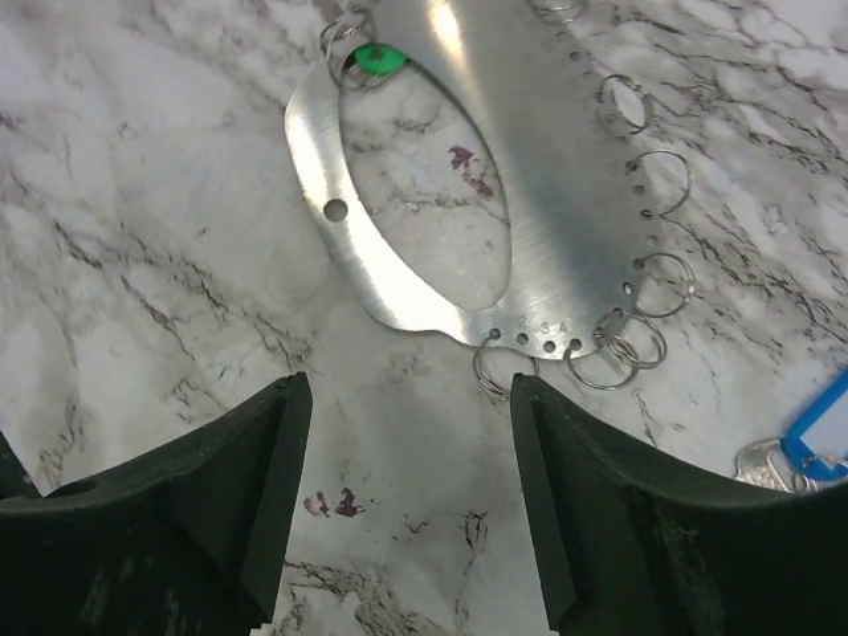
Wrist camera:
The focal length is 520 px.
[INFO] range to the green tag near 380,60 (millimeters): 208
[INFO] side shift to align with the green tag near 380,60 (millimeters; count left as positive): 12
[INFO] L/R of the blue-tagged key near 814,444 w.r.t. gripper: right
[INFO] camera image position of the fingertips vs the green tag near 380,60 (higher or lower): lower
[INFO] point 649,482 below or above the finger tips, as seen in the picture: below
